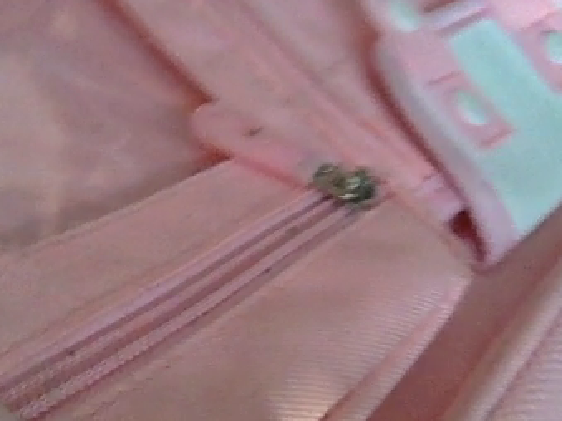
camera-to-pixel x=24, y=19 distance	6in.
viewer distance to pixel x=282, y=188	6in.
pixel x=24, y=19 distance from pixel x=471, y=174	4in.
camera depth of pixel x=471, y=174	7in.
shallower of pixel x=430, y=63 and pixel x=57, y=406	Pixel x=57, y=406.
